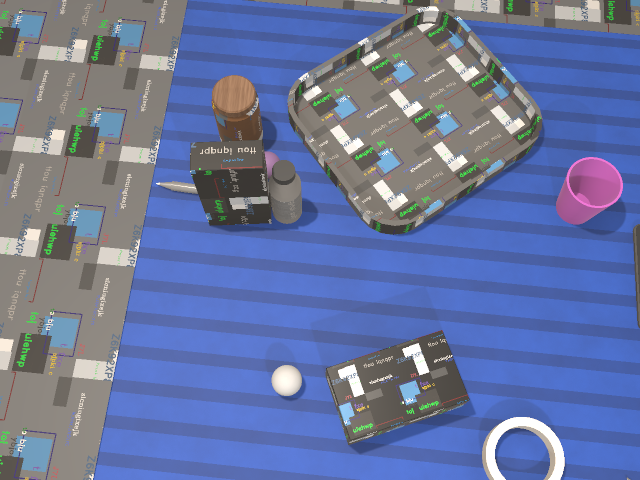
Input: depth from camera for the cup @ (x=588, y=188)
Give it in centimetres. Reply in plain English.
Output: The camera is separated from the cup @ (x=588, y=188) by 108.9 centimeters.
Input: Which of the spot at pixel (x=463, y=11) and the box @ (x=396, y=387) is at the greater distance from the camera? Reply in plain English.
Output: Checking the spot at pixel (x=463, y=11) against the box @ (x=396, y=387), the farther from the camera turns out to be the spot at pixel (x=463, y=11).
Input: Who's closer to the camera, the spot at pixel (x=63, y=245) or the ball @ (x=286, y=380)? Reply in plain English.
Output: Looking at the spot at pixel (x=63, y=245) and the ball @ (x=286, y=380), the camera sits closer to the ball @ (x=286, y=380).
